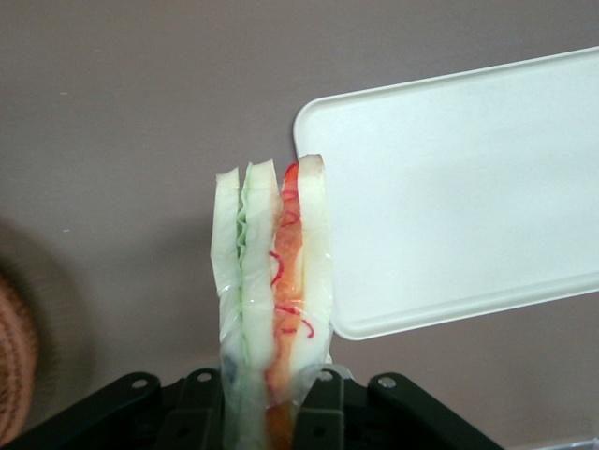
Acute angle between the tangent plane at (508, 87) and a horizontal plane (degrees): 0 deg
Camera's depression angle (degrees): 82 deg
